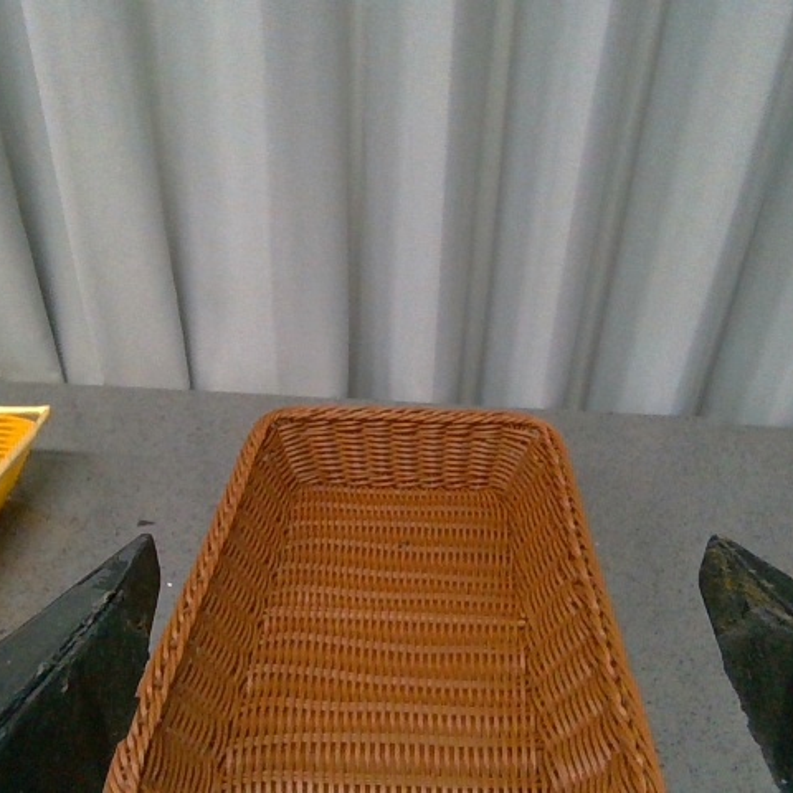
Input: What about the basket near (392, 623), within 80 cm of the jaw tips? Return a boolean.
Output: True
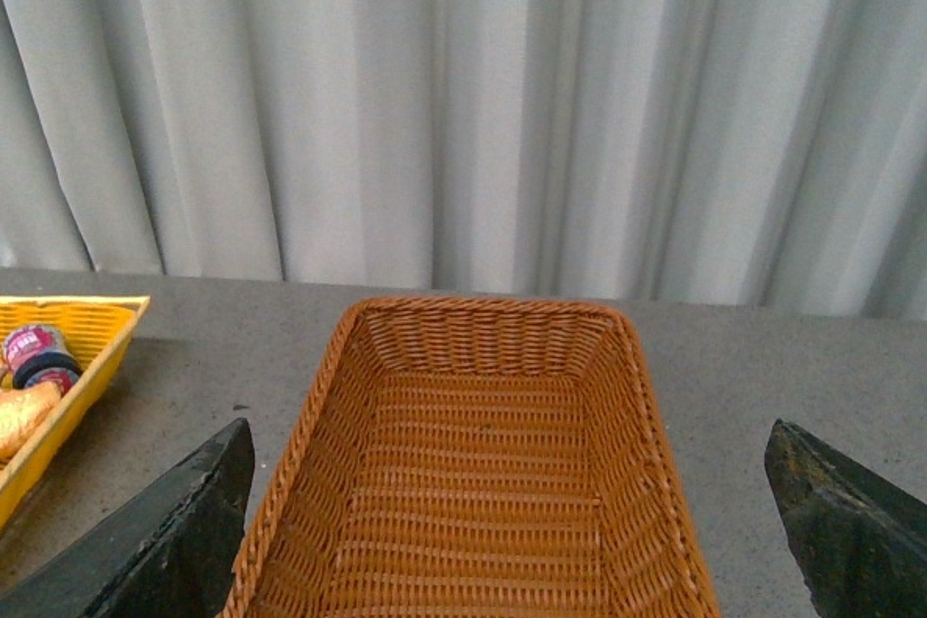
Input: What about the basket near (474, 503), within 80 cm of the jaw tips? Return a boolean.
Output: True
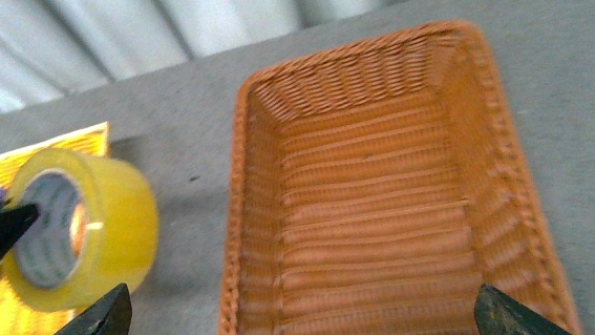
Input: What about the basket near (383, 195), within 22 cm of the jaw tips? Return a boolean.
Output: False
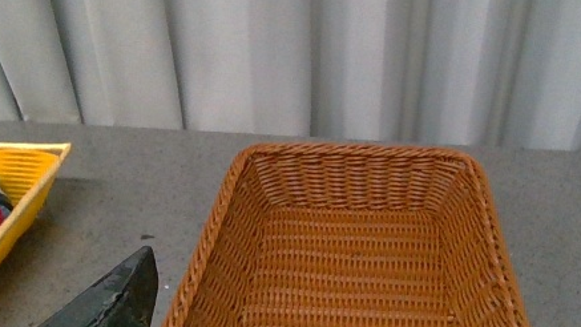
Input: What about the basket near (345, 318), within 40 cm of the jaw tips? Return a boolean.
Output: True
